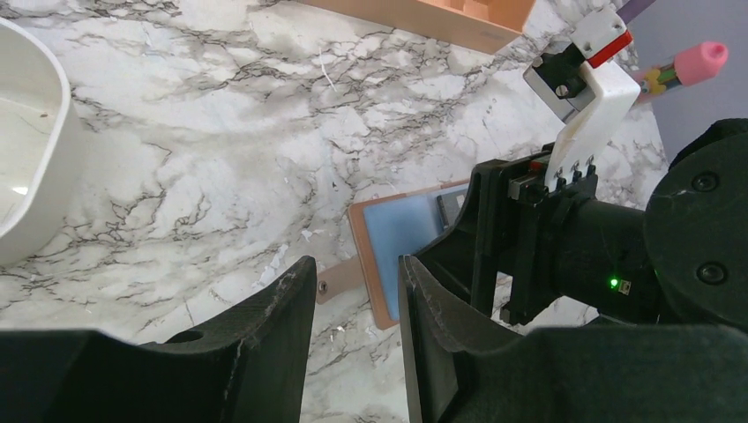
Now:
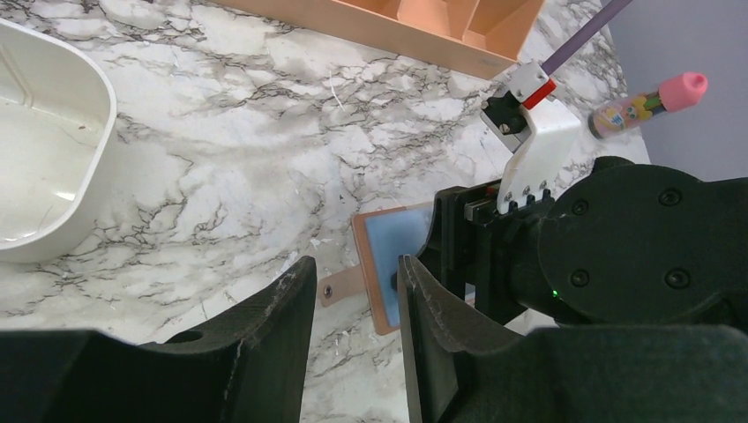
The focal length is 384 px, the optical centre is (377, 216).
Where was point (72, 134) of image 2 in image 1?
[33, 123]
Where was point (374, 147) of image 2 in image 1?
[369, 130]
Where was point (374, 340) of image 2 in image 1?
[371, 335]
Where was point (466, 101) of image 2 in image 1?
[467, 78]
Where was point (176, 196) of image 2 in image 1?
[154, 188]
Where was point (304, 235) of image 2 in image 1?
[295, 227]
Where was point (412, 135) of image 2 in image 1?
[409, 115]
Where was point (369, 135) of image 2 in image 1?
[363, 116]
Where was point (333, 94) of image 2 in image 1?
[324, 73]
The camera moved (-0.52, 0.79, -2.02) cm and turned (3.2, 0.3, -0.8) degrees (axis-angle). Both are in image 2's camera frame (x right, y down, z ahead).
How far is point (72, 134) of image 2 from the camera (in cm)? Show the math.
In image 1: (33, 123)
Lens distortion: small
Corrected for the turn = (33, 123) rotated by (-3.2, -0.3, 0.8) degrees = (35, 140)
Shift in x = 35 - 72 = -37 px
Pixels from centre = 35 - 377 = -342 px
Depth = (focal length * move right - pixels from centre * move ahead) / shift = (384 * (-0.52) - (-342) * (-2.02)) / (-37) = (-199.68 - 690.84) / (-37) = -890.52 / (-37) = 24.1 cm
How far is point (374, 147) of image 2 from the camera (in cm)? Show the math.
In image 1: (369, 130)
Lens distortion: small
Corrected for the turn = (369, 130) rotated by (-3.2, -0.3, 0.8) degrees = (368, 152)
Shift in x = 368 - 374 = -6 px, too small to triangulate
Depth ~ 35.7 cm
